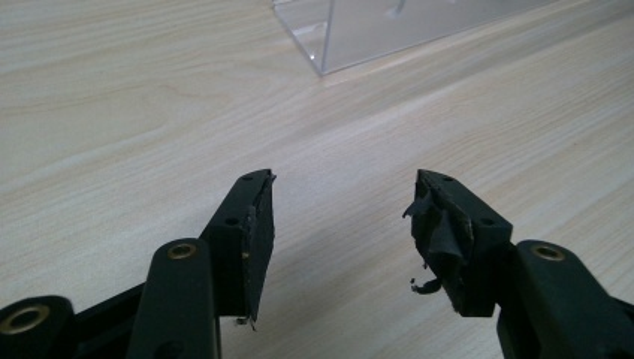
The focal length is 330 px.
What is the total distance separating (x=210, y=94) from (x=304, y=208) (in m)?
0.076

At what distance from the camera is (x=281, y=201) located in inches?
5.47

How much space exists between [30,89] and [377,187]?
0.170 meters

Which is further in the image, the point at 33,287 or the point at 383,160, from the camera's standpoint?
the point at 383,160

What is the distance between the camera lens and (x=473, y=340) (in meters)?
0.120

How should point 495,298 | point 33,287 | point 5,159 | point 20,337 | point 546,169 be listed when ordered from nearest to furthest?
point 20,337 → point 495,298 → point 33,287 → point 5,159 → point 546,169

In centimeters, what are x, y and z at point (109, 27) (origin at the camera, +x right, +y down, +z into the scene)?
(-11.4, -8.4, 17.7)

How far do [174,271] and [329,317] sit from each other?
0.243 ft

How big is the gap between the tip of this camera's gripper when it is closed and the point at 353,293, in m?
0.038

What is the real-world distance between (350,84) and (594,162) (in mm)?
131

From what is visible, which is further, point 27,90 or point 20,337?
point 27,90

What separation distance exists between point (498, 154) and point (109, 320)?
6.65 inches

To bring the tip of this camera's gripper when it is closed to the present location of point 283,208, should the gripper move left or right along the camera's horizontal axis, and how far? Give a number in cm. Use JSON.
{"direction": "left", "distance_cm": 2.4}

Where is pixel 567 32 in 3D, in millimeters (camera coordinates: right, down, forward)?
(166, -98, 214)

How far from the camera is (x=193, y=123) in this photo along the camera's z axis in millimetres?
153

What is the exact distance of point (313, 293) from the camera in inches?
4.82

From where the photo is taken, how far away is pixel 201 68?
170mm

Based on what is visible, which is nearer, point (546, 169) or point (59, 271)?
point (59, 271)

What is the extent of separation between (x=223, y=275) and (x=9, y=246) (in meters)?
0.105

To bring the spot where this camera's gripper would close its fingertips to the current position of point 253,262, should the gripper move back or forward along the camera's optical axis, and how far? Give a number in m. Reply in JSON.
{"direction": "back", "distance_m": 0.038}

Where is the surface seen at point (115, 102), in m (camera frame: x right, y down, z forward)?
(-0.096, -0.037, 0.154)

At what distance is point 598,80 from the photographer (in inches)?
7.64

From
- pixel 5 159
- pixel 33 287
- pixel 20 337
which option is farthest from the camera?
pixel 5 159

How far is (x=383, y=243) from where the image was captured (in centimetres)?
13.4

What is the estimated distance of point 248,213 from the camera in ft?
0.252

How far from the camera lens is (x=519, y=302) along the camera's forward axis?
0.064 m

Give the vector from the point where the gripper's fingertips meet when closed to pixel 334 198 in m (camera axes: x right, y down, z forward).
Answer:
(-0.002, 0.001, 0.028)
